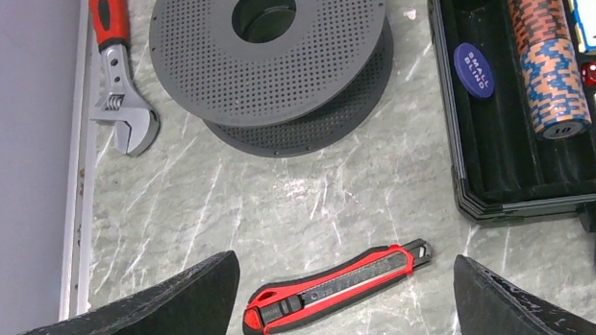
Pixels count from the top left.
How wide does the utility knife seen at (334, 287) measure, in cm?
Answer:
3.2 cm.
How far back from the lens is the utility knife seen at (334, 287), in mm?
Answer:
325 mm.
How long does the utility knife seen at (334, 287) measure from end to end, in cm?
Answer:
15.7 cm.
